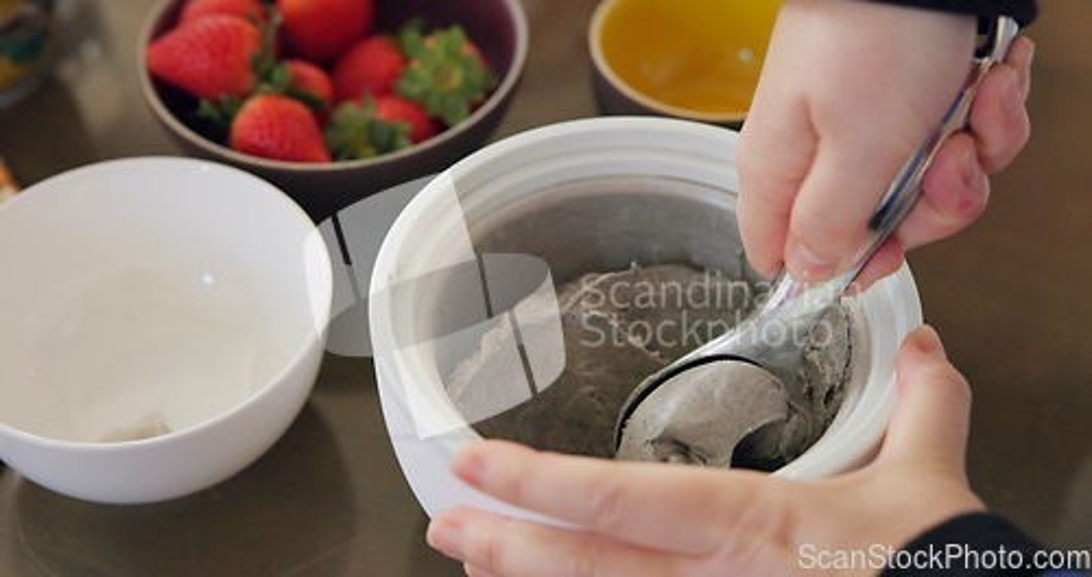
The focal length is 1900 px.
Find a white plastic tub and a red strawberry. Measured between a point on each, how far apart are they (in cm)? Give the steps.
White plastic tub: pixel (575, 237), depth ≈ 67.5 cm
Red strawberry: pixel (208, 57), depth ≈ 76.7 cm
Offset in the image plane ≈ 16.4 cm
Depth offset = 76.7 - 67.5 = 9.2 cm
Straight-line distance = sqrt(offset in the image plane^2 + depth offset^2) = sqrt(16.4^2 + 9.2^2) = 18.8 cm
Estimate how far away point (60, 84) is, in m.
0.845
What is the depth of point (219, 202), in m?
0.743
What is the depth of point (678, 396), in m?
0.627
